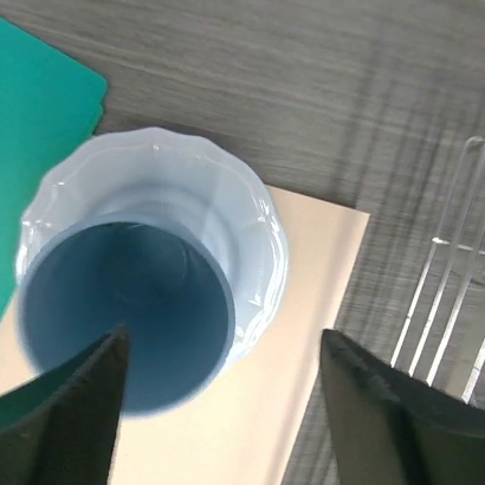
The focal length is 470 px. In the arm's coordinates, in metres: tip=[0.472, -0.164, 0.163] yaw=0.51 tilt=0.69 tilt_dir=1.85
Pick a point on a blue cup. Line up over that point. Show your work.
Blue cup: pixel (133, 271)
Going straight down, the gripper lands at: (214, 307)
Error right in the image: about -0.034 m
Error up in the image: about -0.003 m
Image right, in the arm's axes = (cos(yaw), sin(yaw)) = (cos(0.51), sin(0.51)) = (0.873, 0.488)
Image up, in the arm's axes = (-sin(yaw), cos(yaw)) = (-0.488, 0.873)
Move = error right * image right + error up * image up = -0.034 * (0.873, 0.488) + (-0.003) * (-0.488, 0.873) = (-0.028, -0.019) m
New position = tip + move = (0.472, -0.164) + (-0.028, -0.019) = (0.444, -0.183) m
Distance to move = sqrt((-0.028)^2 + (-0.019)^2) = 0.034 m
Already lined up (within 0.02 m)? 0.034 >= 0.02, so no
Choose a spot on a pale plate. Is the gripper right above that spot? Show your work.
Pale plate: pixel (153, 170)
Going straight down, the gripper lands at: (214, 307)
Error right in the image: about -0.020 m
Error up in the image: about 0.054 m
Image right, in the arm's axes = (cos(yaw), sin(yaw)) = (cos(0.51), sin(0.51)) = (0.873, 0.488)
Image up, in the arm's axes = (-sin(yaw), cos(yaw)) = (-0.488, 0.873)
Move = error right * image right + error up * image up = -0.020 * (0.873, 0.488) + 0.054 * (-0.488, 0.873) = (-0.044, 0.037) m
New position = tip + move = (0.472, -0.164) + (-0.044, 0.037) = (0.428, -0.127) m
Distance to move = sqrt((-0.044)^2 + 0.037^2) = 0.057 m
Lined up (within 0.02 m)? 0.057 >= 0.02, so no
